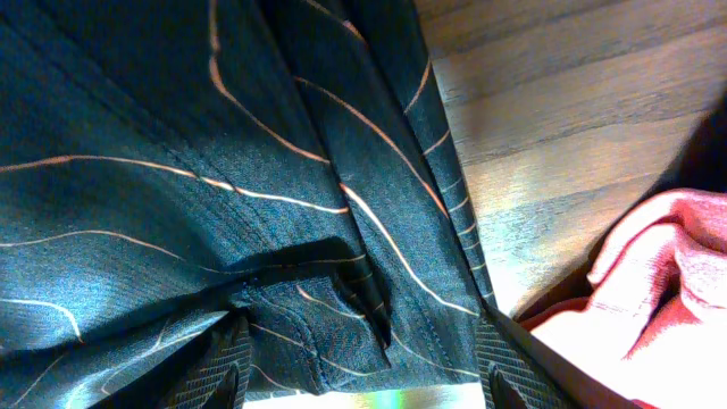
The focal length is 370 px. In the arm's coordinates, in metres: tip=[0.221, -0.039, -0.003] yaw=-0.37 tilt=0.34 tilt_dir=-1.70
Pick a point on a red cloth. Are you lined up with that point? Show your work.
Red cloth: pixel (650, 348)
Spot straight below the gripper: (358, 332)
Gap right in the picture ≈ 0.076 m
Gap up in the picture ≈ -0.003 m
Picture right, in the arm's axes = (cos(yaw), sin(yaw)) = (cos(-0.37), sin(-0.37)) = (0.932, -0.362)
Picture up, in the arm's axes = (-sin(yaw), cos(yaw)) = (0.362, 0.932)
Move = gap right × picture right + gap up × picture up = 0.076 × (0.932, -0.362) + (-0.003) × (0.362, 0.932) = (0.070, -0.030) m
Goal = tip + move = (0.221, -0.039) + (0.070, -0.030) = (0.291, -0.069) m
Distance to move = √(0.070² + (-0.030)²) = 0.076 m
Lined up (within 0.02 m)? 0.076 ≥ 0.02, so no
